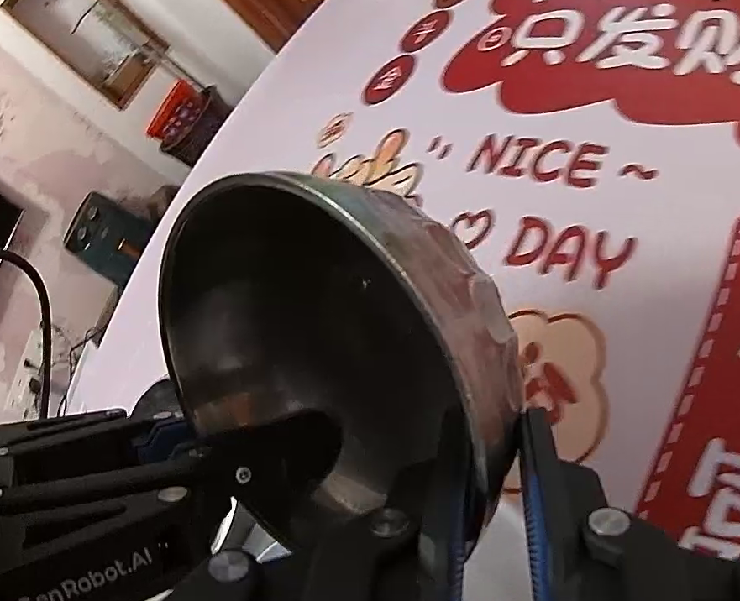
Operator: Tell me the distance from the viewpoint to pixel (133,514). Tell me briefly.
Robot: Estimated at 90 mm.
Operator: Tell me if pixel (736,34) is nearer to the camera than 160 mm.
Robot: No
Operator: Distance of pixel (422,98) from the lens? Answer in a sentence.
Robot: I'd say 398 mm.
Operator: In terms of depth, which comes first from the camera: pixel (677,597) or pixel (392,47)? Answer in a sentence.
Robot: Pixel (677,597) is nearer.
Operator: distance camera pixel (726,237)
Tell me briefly.
Robot: Approximately 199 mm.
